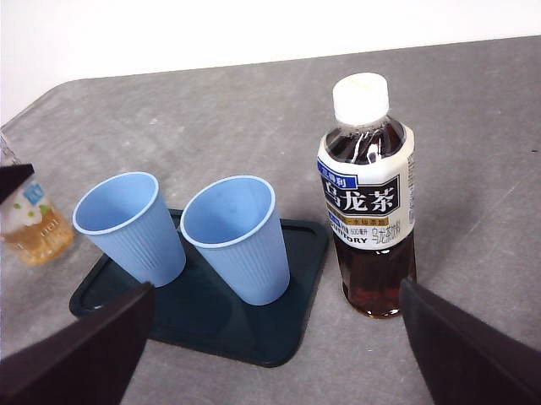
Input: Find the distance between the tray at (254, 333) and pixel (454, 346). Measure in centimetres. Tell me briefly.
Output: About 27.7 centimetres apart.
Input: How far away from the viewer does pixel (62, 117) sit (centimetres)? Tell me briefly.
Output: Depth: 79.8 centimetres.
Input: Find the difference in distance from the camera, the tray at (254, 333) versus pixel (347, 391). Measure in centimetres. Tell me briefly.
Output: The tray at (254, 333) sits 4.9 centimetres further back.
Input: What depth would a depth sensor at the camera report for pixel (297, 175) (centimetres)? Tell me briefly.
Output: Roughly 49.3 centimetres.
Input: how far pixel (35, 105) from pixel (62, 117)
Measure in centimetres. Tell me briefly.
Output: That's roughly 15.6 centimetres.
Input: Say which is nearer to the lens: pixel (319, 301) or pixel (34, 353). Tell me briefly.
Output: Pixel (34, 353), it seems.
